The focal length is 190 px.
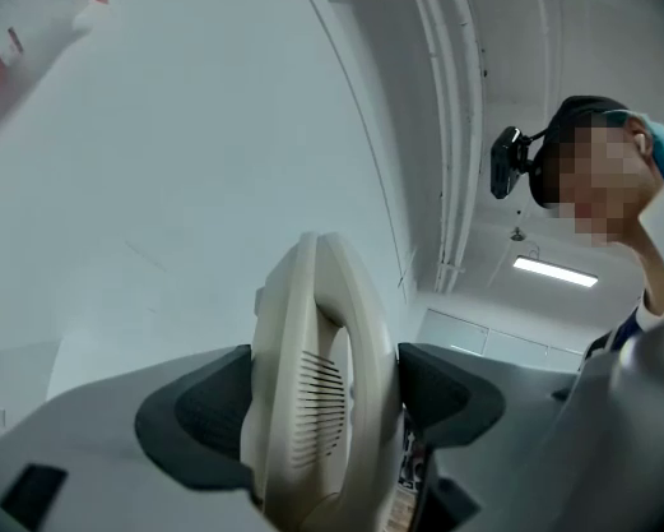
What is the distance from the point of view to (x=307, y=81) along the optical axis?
22.28 inches

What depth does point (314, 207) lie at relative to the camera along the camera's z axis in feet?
2.633

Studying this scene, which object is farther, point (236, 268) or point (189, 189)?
point (236, 268)

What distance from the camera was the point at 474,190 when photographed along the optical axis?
148.0cm

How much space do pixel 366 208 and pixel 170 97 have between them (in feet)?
3.591

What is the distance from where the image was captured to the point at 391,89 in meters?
1.108

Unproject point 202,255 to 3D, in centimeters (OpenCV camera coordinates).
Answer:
(-36.7, -2.4, 48.1)

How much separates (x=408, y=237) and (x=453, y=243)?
2.284 ft

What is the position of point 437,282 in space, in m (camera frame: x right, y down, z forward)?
(1.839, 0.310, 3.150)

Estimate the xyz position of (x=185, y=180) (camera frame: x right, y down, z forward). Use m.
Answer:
(-0.374, -0.213, 0.389)

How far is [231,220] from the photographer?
0.527 metres

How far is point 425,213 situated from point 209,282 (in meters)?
2.787

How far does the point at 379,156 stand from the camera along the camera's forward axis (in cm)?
115.3

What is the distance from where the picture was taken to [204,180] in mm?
429

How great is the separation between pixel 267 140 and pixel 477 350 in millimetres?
3776

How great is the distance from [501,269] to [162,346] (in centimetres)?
382.9

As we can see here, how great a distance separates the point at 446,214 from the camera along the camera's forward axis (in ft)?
6.241

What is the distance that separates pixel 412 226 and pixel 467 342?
7.372 feet

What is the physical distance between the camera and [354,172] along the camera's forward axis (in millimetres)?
980

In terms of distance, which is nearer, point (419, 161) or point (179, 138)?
point (179, 138)

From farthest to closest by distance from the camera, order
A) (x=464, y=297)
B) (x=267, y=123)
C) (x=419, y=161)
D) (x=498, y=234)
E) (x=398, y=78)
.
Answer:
(x=464, y=297) → (x=498, y=234) → (x=419, y=161) → (x=398, y=78) → (x=267, y=123)

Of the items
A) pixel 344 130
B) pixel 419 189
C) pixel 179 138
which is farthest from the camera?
pixel 419 189

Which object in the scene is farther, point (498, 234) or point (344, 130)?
point (498, 234)
